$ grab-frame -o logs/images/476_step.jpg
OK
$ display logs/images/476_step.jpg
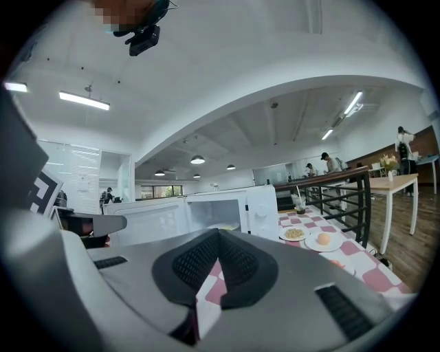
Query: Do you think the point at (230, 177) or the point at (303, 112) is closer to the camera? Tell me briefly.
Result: The point at (303, 112), I think.
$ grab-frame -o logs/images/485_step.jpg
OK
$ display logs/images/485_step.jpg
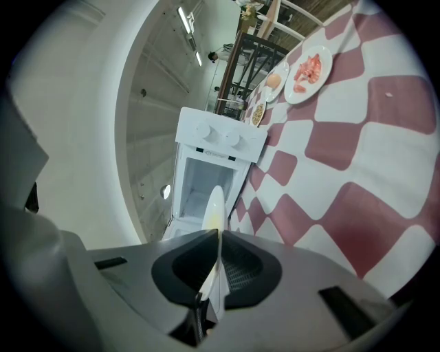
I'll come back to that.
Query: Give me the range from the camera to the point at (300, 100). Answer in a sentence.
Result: I'd estimate 0.14 metres.
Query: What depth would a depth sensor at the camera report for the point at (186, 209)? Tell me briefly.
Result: Approximately 0.49 metres.
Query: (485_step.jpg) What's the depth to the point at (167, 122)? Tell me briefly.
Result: Roughly 3.09 metres.
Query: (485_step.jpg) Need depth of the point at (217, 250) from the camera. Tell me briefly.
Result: 0.10 metres, roughly.
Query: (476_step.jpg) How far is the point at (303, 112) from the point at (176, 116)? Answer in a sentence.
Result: It's about 3.34 metres.
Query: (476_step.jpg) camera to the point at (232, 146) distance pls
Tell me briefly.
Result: Depth: 4.13 metres.
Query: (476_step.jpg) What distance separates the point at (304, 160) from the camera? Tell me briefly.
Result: 3.51 metres from the camera.
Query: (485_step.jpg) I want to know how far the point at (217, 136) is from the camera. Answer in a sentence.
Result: That's 0.26 metres.
